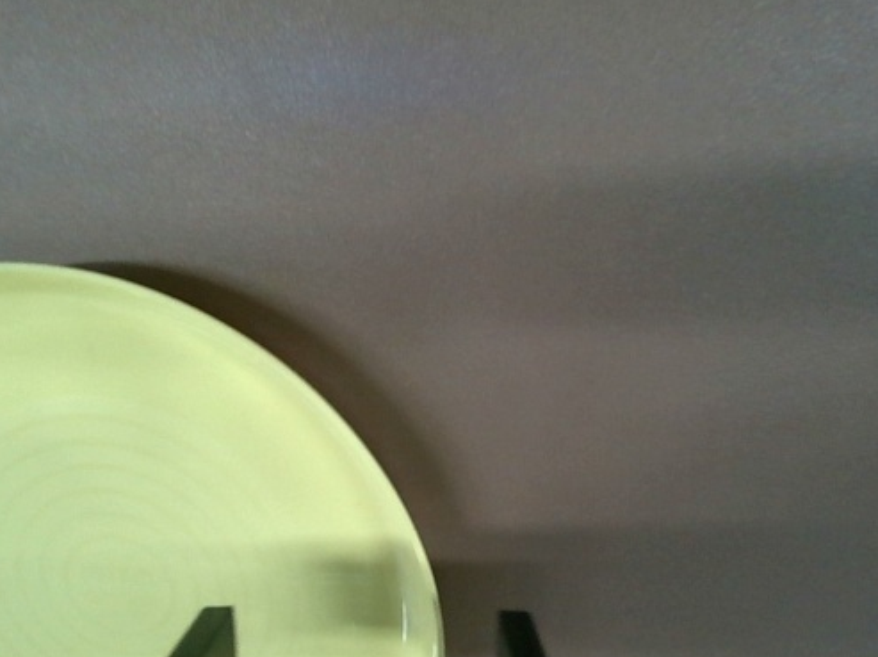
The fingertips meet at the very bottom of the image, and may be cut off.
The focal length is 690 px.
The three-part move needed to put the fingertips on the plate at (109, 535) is seven centimetres to the left, two centimetres up and two centimetres forward.
